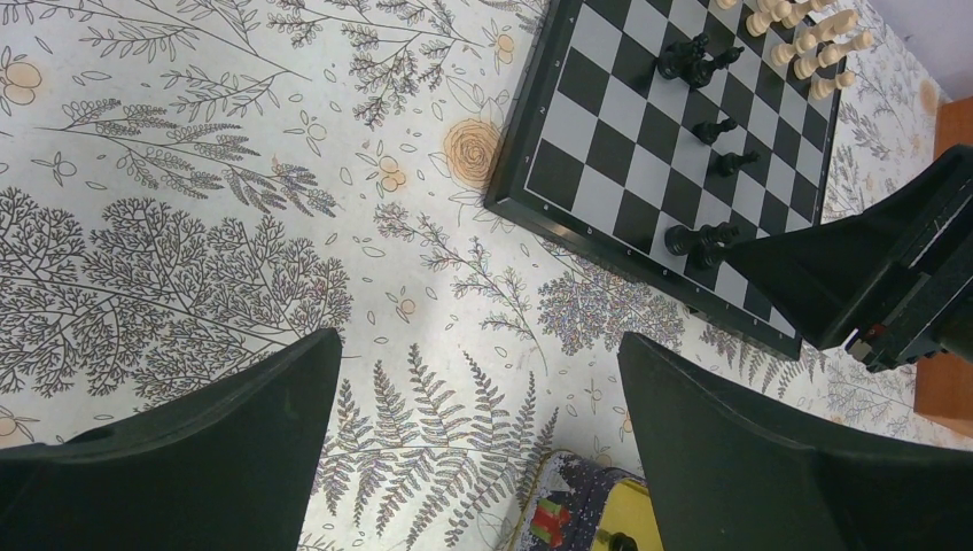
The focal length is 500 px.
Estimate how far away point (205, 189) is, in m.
0.211
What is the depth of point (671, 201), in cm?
31.8
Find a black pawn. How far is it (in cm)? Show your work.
Pixel: (728, 165)
Endpoints: (715, 169), (758, 154)
Size in the image = √((758 - 715)² + (169 - 154)²) = 46 px
Actual size ≈ 3.0 cm
Depth = focal length × actual size / size in the image = 500 × 3.0 / 46 = 32.6 cm
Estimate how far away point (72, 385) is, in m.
0.186
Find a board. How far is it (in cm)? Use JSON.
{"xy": [606, 178], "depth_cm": 29.4}
